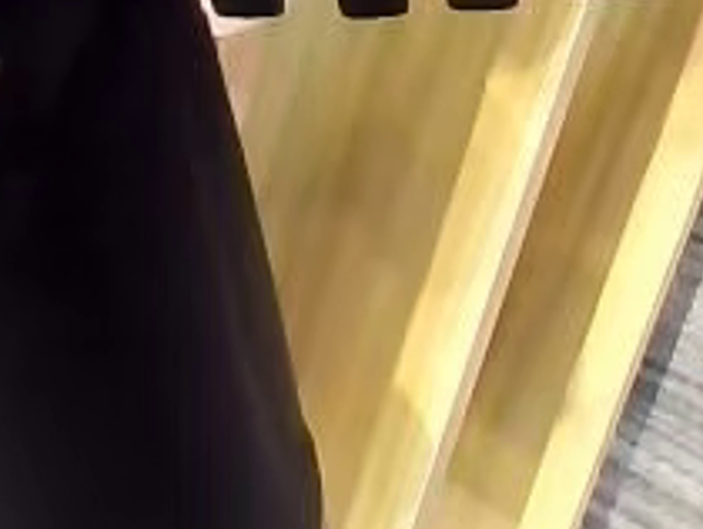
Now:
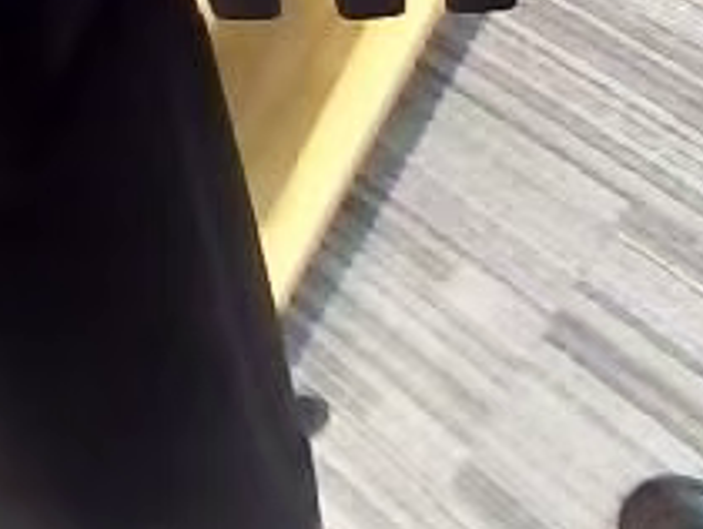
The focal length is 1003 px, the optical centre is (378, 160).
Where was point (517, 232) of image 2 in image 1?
out of view
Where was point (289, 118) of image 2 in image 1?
[559, 324]
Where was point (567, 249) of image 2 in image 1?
out of view
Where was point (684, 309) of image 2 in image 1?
out of view
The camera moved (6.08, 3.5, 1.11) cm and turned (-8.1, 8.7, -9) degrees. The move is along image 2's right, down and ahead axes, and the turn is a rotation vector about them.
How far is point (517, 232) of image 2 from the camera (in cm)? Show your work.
Same point in image 1: out of view, so can't triangulate
Estimated depth ≈ 59.9 cm
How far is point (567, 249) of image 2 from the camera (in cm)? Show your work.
Same point in image 1: out of view, so can't triangulate
Estimated depth ≈ 58.5 cm
